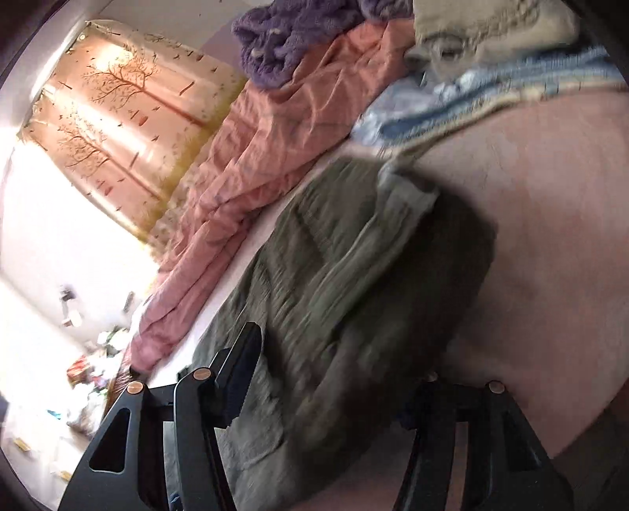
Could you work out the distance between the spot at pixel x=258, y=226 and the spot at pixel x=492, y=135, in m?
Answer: 0.487 m
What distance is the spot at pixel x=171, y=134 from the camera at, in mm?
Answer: 1010 mm
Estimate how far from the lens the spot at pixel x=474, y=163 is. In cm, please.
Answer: 12.3 cm
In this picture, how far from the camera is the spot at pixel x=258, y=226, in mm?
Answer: 533 mm
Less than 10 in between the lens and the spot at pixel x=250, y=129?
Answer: no
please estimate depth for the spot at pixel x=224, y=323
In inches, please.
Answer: 9.2 in
